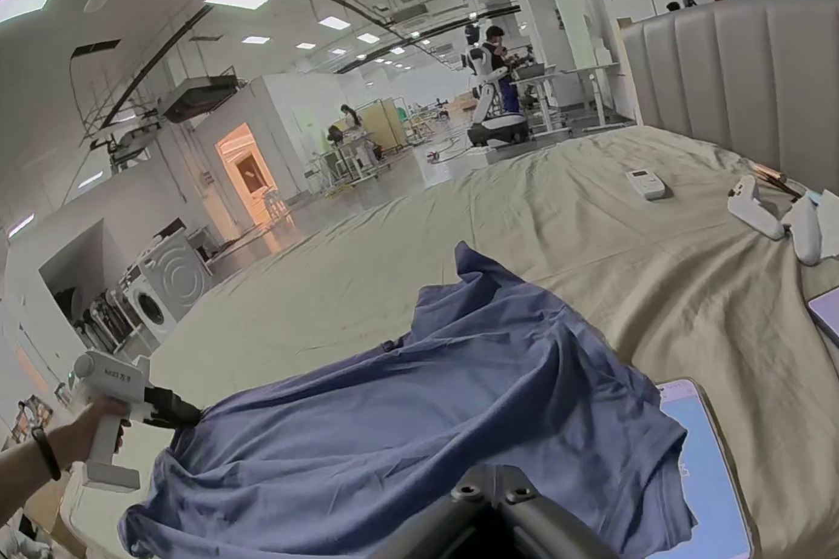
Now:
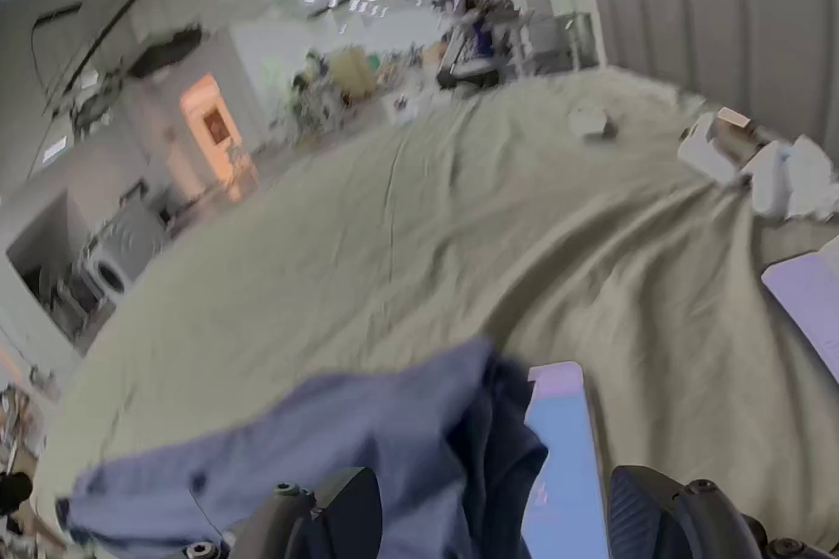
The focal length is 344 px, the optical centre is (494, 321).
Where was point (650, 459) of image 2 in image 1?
[754, 439]
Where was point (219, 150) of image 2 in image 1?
[255, 196]
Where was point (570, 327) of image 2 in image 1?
[677, 352]
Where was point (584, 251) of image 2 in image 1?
[674, 295]
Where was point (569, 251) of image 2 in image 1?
[663, 294]
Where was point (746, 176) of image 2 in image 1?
[786, 227]
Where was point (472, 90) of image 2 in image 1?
[505, 144]
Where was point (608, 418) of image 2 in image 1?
[719, 414]
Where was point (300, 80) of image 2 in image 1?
[335, 131]
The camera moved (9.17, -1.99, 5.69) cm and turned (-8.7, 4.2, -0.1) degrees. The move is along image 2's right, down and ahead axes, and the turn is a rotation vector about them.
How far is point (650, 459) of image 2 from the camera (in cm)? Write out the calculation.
In image 1: (754, 439)
Lens distortion: too large to triangulate
Depth ~ 16.9 cm
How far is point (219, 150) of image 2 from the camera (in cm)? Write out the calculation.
In image 1: (255, 196)
Lens distortion: too large to triangulate
Depth ~ 491.5 cm
